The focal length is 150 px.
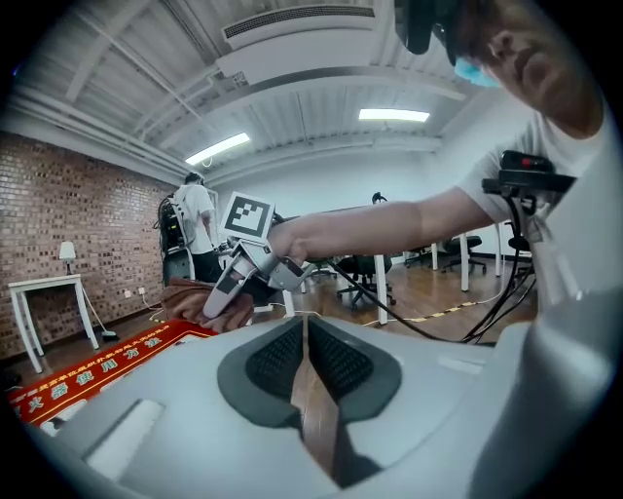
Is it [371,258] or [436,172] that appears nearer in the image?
[371,258]

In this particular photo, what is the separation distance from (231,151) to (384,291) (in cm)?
314.7

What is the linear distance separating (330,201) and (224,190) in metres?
2.228

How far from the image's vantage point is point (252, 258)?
18.3cm

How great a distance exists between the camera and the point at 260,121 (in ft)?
5.814

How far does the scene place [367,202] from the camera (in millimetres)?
2576

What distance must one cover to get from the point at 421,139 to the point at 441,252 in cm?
214.7

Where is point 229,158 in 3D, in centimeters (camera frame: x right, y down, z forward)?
(-157.7, -174.9, 238.7)

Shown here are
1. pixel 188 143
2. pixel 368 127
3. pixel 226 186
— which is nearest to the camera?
pixel 188 143

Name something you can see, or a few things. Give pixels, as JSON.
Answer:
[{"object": "cloth", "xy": [190, 298]}]

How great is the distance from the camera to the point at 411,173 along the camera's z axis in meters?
2.408

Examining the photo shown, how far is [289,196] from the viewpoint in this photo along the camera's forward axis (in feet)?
8.840

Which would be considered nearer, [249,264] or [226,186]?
[249,264]

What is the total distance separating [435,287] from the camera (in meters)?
1.149

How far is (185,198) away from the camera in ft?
2.879

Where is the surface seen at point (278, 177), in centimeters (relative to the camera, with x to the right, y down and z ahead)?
(-61.8, -137.7, 267.9)

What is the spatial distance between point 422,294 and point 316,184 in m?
2.398

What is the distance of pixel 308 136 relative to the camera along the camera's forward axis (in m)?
2.323
